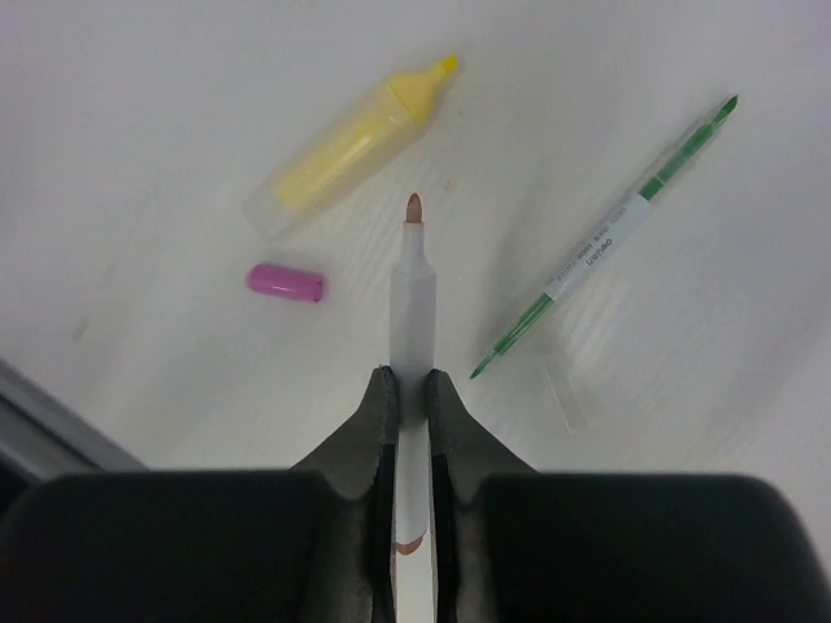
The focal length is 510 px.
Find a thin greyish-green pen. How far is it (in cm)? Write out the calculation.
Location: (630, 213)
Edges: (476, 377), (737, 96)
Apparent size = sqrt((737 - 476)**2 + (377 - 96)**2) = 384 px
Physical size ~ 13.7 cm
Distance from the camera = focal length * physical size / apparent size = 510 * 13.7 / 384 = 18.2 cm
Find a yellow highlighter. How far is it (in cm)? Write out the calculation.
Location: (391, 116)
Edges: (257, 228), (456, 62)
Apparent size = sqrt((456 - 257)**2 + (228 - 62)**2) = 259 px
Physical size ~ 10.4 cm
Distance from the camera = focal length * physical size / apparent size = 510 * 10.4 / 259 = 20.5 cm
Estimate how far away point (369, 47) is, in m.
0.199
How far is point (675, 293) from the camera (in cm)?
19.1
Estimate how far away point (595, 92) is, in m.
0.186
